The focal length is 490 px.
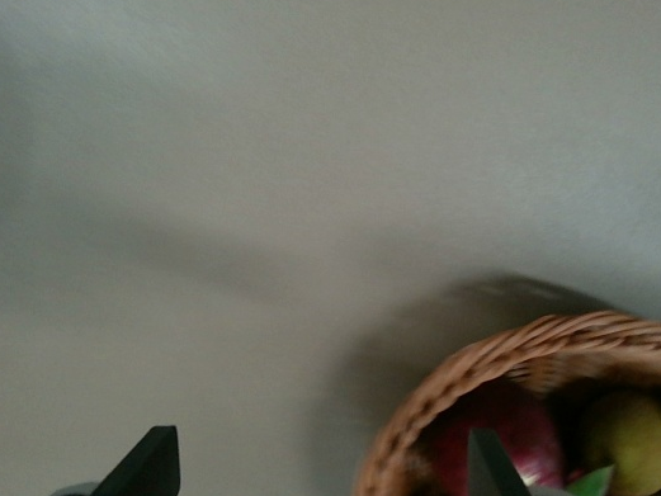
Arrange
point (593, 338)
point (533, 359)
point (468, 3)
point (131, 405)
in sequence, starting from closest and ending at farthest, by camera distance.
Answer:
point (593, 338) < point (468, 3) < point (533, 359) < point (131, 405)

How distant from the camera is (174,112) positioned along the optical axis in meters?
0.28

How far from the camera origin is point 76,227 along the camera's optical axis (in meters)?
0.29

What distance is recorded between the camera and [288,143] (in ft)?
0.92

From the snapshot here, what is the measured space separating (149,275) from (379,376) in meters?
0.15

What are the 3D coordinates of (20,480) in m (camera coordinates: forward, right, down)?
(0.326, -0.205, 0.154)

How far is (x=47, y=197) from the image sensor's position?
0.29 metres

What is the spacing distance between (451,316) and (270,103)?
165mm

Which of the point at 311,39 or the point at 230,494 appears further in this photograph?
the point at 230,494

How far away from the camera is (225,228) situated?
0.29 metres

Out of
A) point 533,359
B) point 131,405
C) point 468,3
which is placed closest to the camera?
point 468,3

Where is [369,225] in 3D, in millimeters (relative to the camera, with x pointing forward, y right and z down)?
(290, 23, -13)

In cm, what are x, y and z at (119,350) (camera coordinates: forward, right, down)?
(30.7, -13.0, 6.4)

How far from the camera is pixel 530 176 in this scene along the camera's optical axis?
11.17 inches

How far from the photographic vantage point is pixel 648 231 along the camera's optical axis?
0.954 ft

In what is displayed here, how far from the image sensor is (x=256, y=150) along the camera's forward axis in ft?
0.92

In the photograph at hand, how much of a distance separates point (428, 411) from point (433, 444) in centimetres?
2.8

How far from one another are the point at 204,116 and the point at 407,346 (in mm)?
182

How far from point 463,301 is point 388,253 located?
5.7 cm

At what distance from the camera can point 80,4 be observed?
265 mm

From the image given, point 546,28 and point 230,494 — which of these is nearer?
point 546,28

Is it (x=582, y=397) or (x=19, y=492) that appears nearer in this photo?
(x=582, y=397)

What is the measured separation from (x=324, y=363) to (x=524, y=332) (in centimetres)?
12.8
